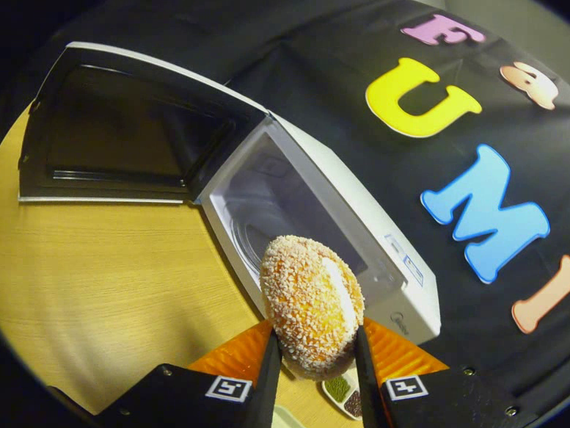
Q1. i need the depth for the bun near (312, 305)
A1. Around 113 mm.

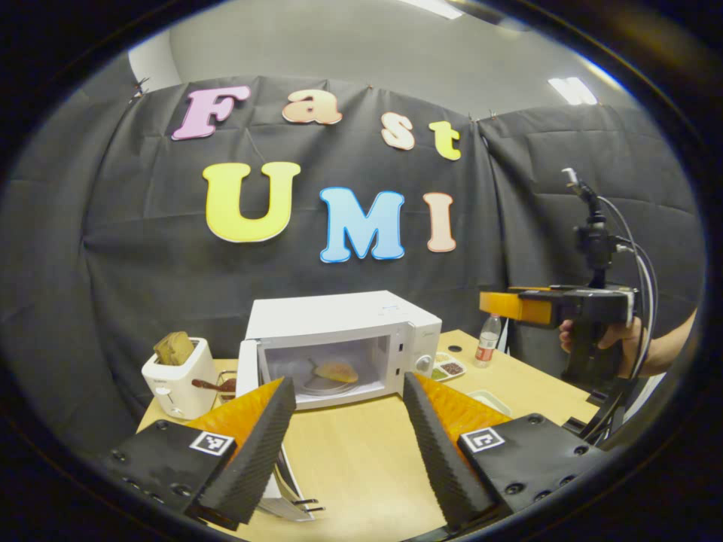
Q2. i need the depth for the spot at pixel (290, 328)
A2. Around 456 mm.

